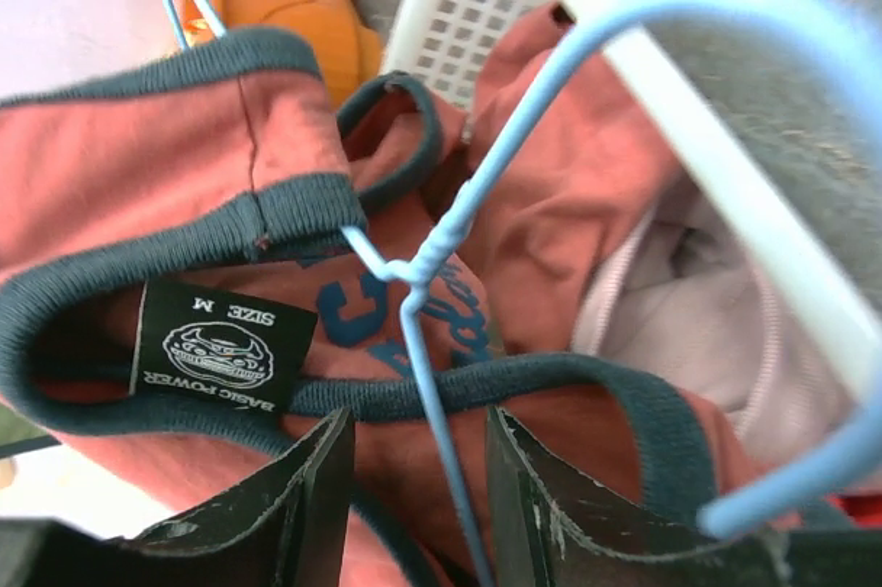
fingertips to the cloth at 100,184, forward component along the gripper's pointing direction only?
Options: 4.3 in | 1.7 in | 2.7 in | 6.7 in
1.7 in
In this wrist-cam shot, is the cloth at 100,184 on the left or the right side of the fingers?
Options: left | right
left
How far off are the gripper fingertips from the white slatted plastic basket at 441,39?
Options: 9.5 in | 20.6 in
9.5 in
